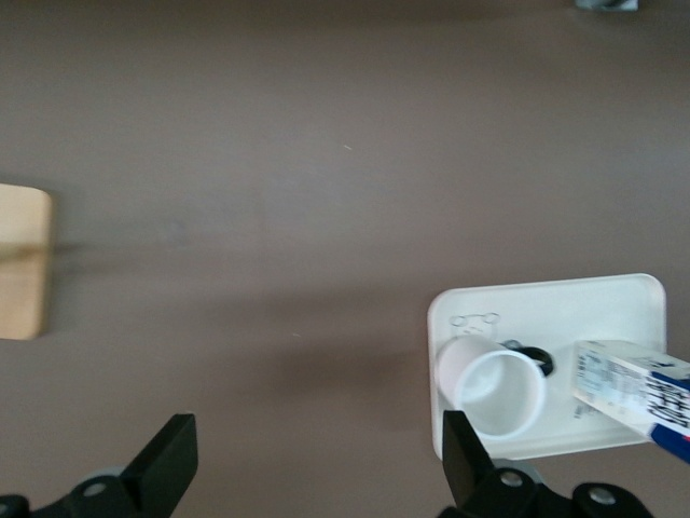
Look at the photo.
approach-axis distance from the gripper tips to the white cup: 34 cm.
the white cup left-right relation to gripper: Right.
